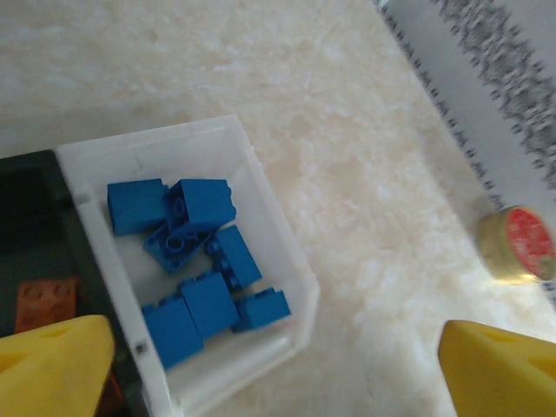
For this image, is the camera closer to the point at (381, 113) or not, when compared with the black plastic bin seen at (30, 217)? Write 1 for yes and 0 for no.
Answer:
0
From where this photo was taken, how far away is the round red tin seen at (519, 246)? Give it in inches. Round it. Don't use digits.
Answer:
sixteen inches
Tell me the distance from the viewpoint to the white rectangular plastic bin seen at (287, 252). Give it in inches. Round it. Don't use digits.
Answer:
nine inches
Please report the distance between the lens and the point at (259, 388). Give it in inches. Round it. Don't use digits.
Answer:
eleven inches
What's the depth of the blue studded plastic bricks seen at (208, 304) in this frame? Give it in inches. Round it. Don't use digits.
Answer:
ten inches
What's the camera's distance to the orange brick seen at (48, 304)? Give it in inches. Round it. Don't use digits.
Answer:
eight inches
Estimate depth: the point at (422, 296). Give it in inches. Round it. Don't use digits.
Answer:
fifteen inches
